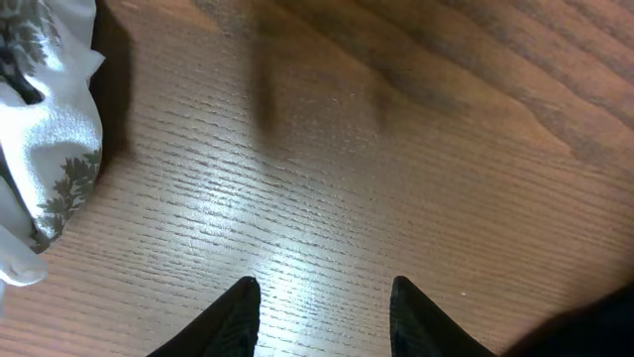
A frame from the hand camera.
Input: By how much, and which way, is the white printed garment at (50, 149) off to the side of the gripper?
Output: Approximately 3.1 in to the left.
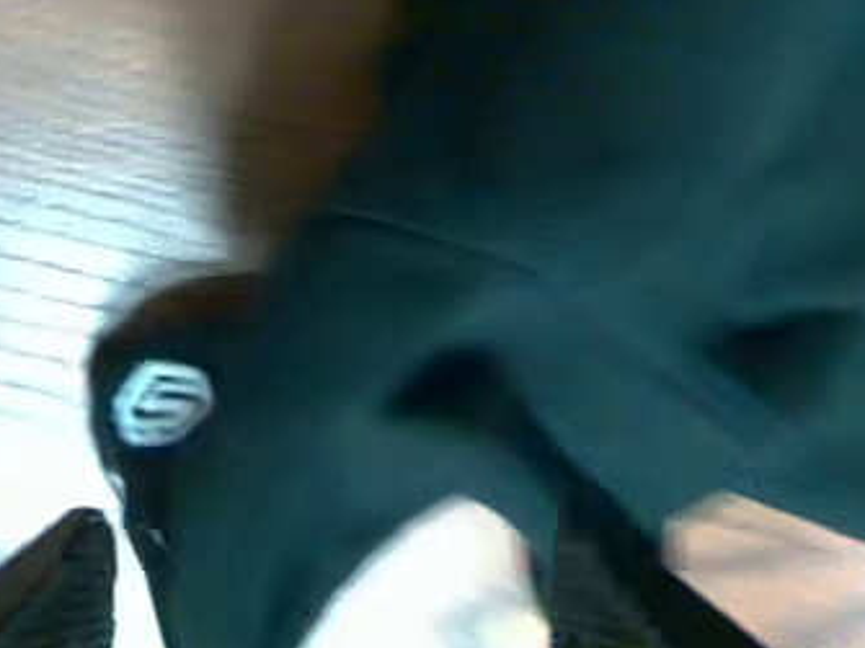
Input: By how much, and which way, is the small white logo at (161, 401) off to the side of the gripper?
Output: Approximately 1.3 in to the left.
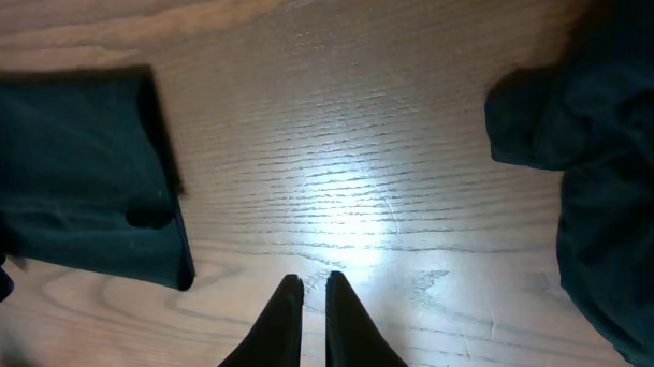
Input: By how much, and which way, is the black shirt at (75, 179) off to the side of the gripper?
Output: Approximately 7.9 in to the left.
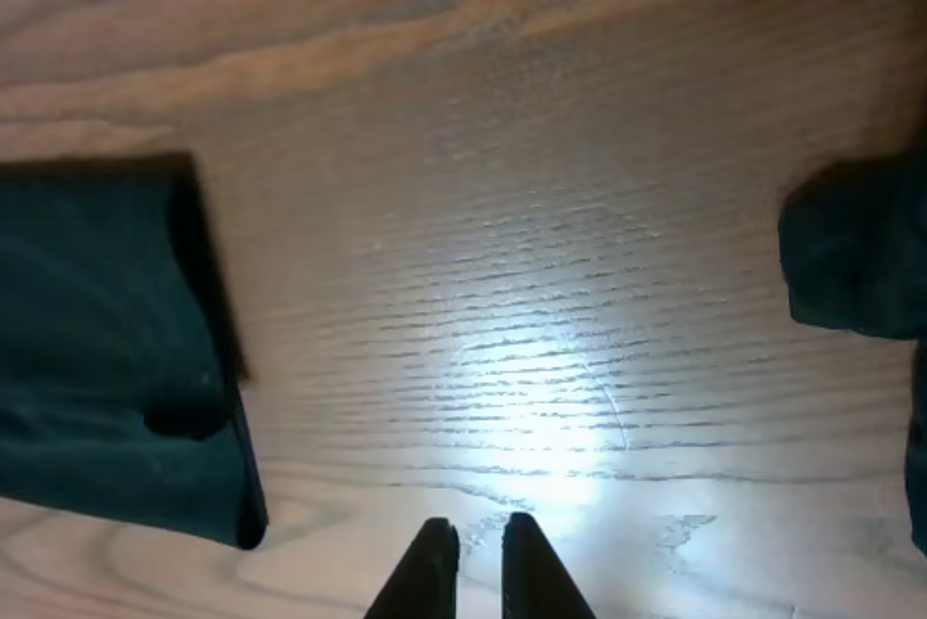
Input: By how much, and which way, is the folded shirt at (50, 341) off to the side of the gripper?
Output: Approximately 8.1 in to the left.
